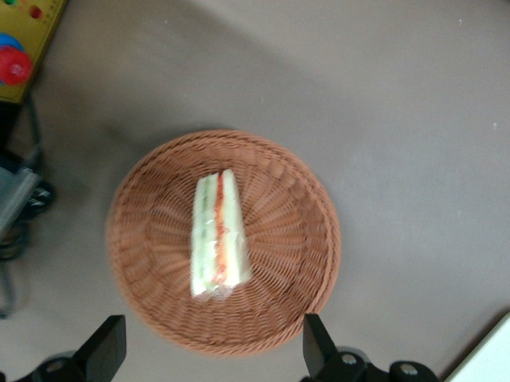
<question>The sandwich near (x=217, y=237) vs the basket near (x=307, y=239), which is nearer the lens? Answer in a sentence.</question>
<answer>In the depth comparison of the sandwich near (x=217, y=237) and the basket near (x=307, y=239), the closer one is the sandwich.</answer>
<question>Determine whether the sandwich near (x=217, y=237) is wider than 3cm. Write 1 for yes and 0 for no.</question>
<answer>1</answer>
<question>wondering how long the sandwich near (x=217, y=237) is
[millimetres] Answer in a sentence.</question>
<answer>Tip to tip, the sandwich near (x=217, y=237) measures about 149mm.</answer>
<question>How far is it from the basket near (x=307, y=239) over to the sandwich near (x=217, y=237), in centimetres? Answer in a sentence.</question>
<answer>A string stretched from the basket near (x=307, y=239) to the sandwich near (x=217, y=237) would measure 13.5cm.</answer>
